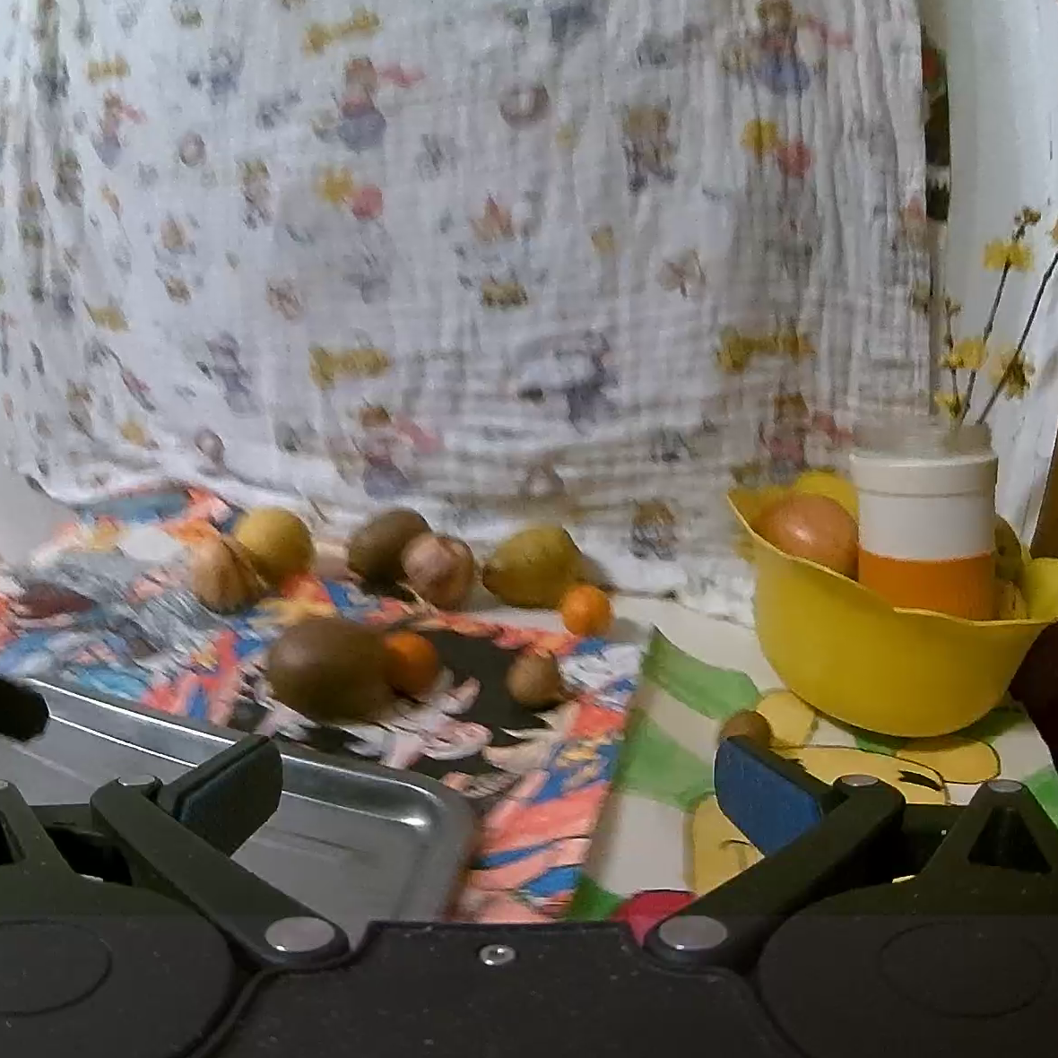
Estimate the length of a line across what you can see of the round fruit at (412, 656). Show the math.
True size ≈ 3.7 cm
Opposite edges: (410, 631), (416, 698)
Size in the image = √((416 − 410)² + (698 − 631)²) = 67 px
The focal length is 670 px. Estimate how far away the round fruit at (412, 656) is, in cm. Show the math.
Depth = focal length × true size ÷ size in the image = 670 × 3.7 ÷ 67 = 37.0 cm
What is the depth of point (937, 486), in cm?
26.0
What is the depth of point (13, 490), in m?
0.77
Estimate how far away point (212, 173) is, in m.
0.47
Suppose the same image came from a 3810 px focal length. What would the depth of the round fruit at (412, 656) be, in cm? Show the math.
Depth = focal length × true size ÷ size in the image = 3810 × 3.7 ÷ 67 = 210.4 cm
